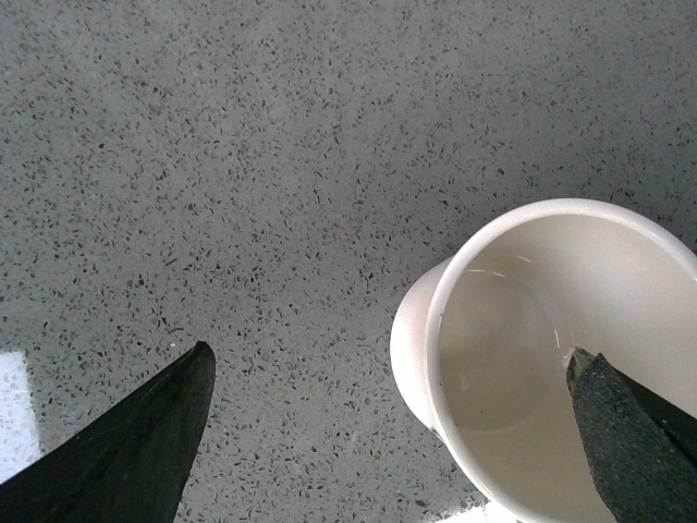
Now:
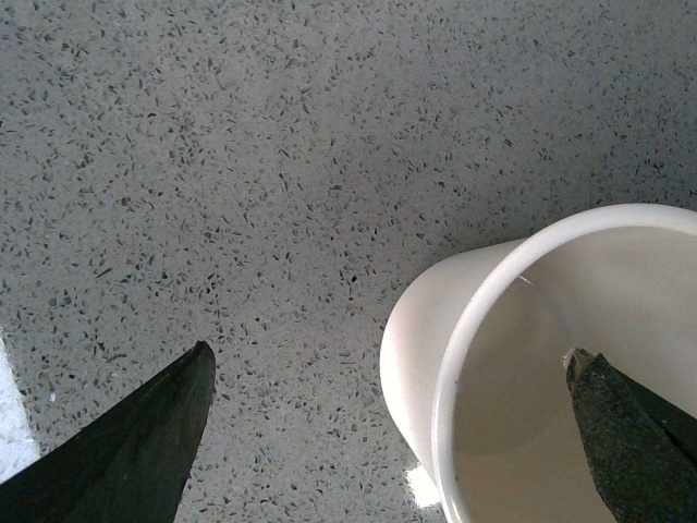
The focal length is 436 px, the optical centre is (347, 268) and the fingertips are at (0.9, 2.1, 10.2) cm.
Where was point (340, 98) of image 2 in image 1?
[364, 133]
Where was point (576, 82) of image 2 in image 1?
[558, 125]
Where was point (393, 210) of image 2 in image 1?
[405, 222]
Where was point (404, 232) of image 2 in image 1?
[413, 240]
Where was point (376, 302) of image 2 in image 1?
[388, 296]
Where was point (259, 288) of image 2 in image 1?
[293, 280]
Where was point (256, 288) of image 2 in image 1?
[291, 279]
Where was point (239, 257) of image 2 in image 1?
[278, 254]
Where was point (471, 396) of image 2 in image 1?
[465, 380]
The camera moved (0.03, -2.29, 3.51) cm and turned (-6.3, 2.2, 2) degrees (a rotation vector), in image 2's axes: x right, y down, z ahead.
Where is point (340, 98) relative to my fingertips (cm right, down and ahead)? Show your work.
Match in image 1: (364, 133)
Lens distortion: small
With the camera's turn undone = (364, 133) rotated by (6.3, -2.2, -2) degrees = (342, 78)
Disparity in y = 78 - 98 = -20 px
Pixels from centre = 78 - 268 = -190 px
Depth = (focal length * move down - pixels from centre * move ahead) / disparity = (436 * (-2.29) - (-190) * 3.51) / (-20) = (-998.44 - (-666.9)) / (-20) = -331.54 / (-20) = 16.6 cm
Right of the camera = (x - centre x) * depth / focal length = (340 - 347) * 16.6 / 436 = -0.3 cm
Down from the camera = (y - centre y) * depth / focal length = (98 - 268) * 16.6 / 436 = -6.5 cm
Offset = (right, down, depth) - fingertips = (-0.3, -6.5, 16.6) - (0.9, 2.1, 10.2) = (-1.2, -8.6, 6.4) cm
Between the fingers? no
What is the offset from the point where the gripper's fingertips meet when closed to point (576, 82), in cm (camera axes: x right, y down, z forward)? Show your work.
Match in image 1: (558, 125)
Lens distortion: small
With the camera's turn undone = (558, 125) rotated by (6.3, -2.2, -2) degrees = (540, 65)
Disparity in x = 540 - 576 = -36 px
Pixels from centre = 540 - 347 = 193 px
Depth = (focal length * move right - pixels from centre * move ahead) / disparity = (436 * 0.03 - 193 * 3.51) / (-36) = (13.08 - 677.43) / (-36) = -664.35 / (-36) = 18.5 cm
Right of the camera = (x - centre x) * depth / focal length = (576 - 347) * 18.5 / 436 = 9.7 cm
Down from the camera = (y - centre y) * depth / focal length = (82 - 268) * 18.5 / 436 = -7.9 cm
Offset = (right, down, depth) - fingertips = (9.7, -7.9, 18.5) - (0.9, 2.1, 10.2) = (8.8, -10.0, 8.3) cm
Between the fingers? no
